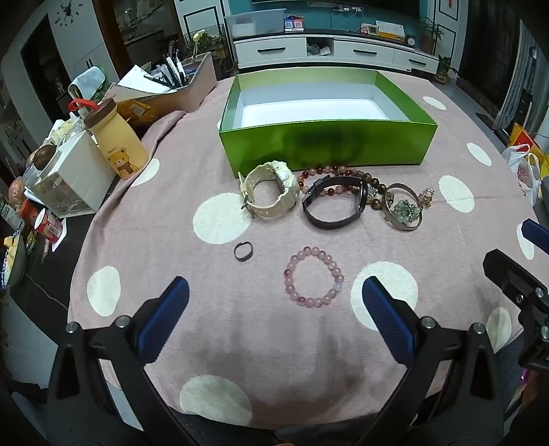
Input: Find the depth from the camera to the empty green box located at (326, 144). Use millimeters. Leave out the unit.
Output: 230
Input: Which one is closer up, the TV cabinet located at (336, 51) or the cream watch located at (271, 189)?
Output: cream watch
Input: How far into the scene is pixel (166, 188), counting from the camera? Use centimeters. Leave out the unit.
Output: 27.7
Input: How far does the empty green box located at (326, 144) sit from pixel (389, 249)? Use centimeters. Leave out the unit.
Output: 13.7
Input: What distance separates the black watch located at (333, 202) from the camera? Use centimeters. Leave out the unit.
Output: 23.4
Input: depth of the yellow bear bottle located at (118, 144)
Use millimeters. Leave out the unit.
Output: 258
